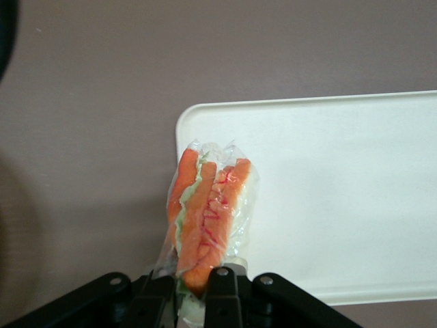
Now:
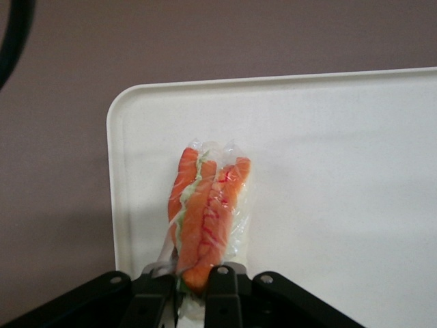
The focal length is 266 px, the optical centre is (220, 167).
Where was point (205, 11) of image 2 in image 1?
[246, 49]
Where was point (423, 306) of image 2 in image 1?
[398, 262]
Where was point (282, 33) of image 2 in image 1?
[302, 65]
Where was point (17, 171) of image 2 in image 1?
[110, 165]
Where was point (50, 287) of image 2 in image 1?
[135, 247]
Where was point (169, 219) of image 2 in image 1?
moved
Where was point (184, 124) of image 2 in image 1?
[230, 132]
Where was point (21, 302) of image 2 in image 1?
[116, 257]
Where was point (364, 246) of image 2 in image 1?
[358, 220]
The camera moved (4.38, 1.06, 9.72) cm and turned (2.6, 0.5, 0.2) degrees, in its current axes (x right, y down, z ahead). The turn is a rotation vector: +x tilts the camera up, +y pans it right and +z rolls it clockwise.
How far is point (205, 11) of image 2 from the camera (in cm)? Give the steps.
In image 1: (246, 49)
Lens distortion: small
Corrected for the turn = (246, 49) rotated by (-2.6, -0.5, -0.2) degrees = (243, 63)
Disparity in y = 63 - 11 = 52 px
Pixels from centre = 63 - 167 = -104 px
Depth = (focal length * move down - pixels from centre * move ahead) / disparity = (266 * 1.06 - (-104) * 9.72) / 52 = (281.96 - (-1010.88)) / 52 = 1292.84 / 52 = 24.9 cm
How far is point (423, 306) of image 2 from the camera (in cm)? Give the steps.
In image 1: (398, 262)
Lens distortion: small
Corrected for the turn = (398, 262) rotated by (-2.6, -0.5, -0.2) degrees = (398, 275)
Disparity in y = 275 - 306 = -31 px
Pixels from centre = 275 - 167 = 108 px
Depth = (focal length * move down - pixels from centre * move ahead) / disparity = (266 * 1.06 - 108 * 9.72) / (-31) = (281.96 - 1049.76) / (-31) = -767.8 / (-31) = 24.8 cm
